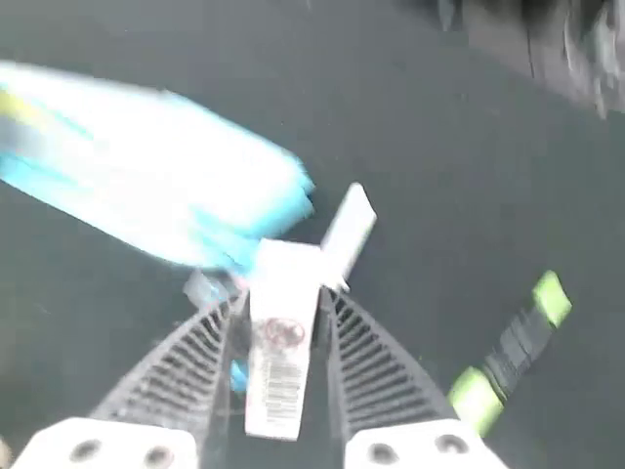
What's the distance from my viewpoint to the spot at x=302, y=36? 40.2 centimeters
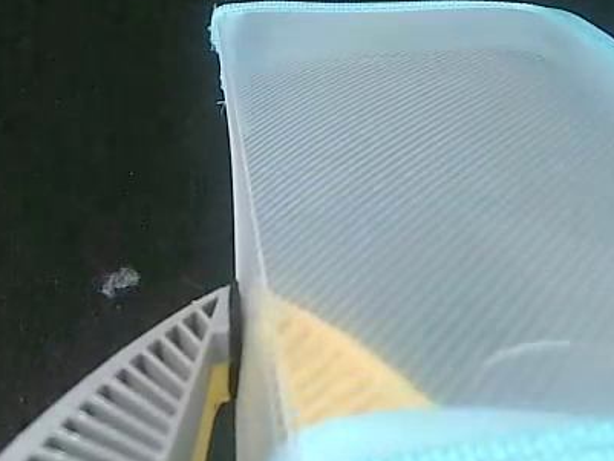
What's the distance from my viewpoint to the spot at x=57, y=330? 23.8 centimeters
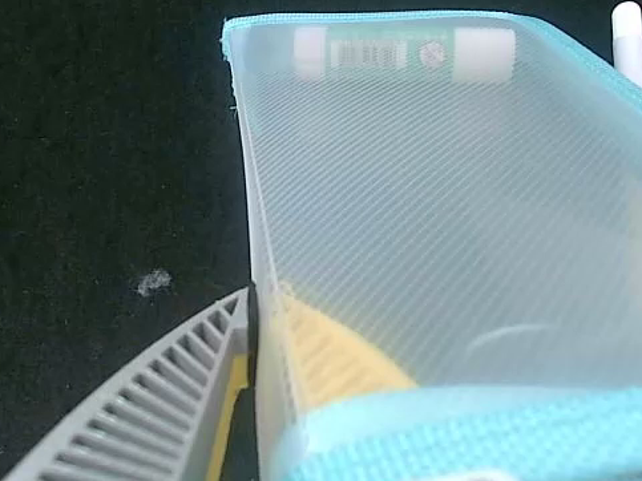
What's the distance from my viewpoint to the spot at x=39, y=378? 23.4 centimeters
